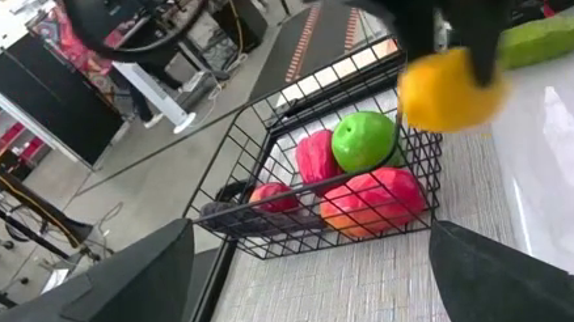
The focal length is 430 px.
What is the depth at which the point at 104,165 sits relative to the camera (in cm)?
493.3

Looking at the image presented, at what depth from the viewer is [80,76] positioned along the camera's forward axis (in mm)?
4812

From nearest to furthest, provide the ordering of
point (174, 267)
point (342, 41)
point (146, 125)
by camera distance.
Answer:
point (174, 267) < point (342, 41) < point (146, 125)

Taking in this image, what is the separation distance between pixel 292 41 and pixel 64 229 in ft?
8.111

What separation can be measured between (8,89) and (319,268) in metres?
4.941

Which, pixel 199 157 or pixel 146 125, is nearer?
pixel 199 157

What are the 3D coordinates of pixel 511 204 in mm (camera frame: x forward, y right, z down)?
(384, 201, 39)

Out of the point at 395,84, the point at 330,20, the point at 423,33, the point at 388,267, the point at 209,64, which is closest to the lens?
the point at 423,33

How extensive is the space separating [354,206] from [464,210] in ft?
0.344

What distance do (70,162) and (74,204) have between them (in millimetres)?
703

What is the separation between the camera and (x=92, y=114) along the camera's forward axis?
192.61 inches

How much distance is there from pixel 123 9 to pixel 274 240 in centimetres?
382.4

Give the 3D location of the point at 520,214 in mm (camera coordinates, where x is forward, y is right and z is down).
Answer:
(372, 203, 46)

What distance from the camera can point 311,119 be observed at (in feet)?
2.384

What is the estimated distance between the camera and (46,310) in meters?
0.060

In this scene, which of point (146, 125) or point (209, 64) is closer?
point (209, 64)

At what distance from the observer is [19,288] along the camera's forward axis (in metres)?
3.231

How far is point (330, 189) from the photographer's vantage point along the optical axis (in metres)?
0.475

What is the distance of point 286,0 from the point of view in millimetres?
4607

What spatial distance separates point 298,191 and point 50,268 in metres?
3.452

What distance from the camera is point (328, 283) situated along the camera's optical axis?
0.457 m

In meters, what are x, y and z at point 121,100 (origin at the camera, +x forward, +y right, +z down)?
(5.040, -1.993, -0.732)

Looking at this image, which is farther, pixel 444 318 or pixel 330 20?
pixel 330 20
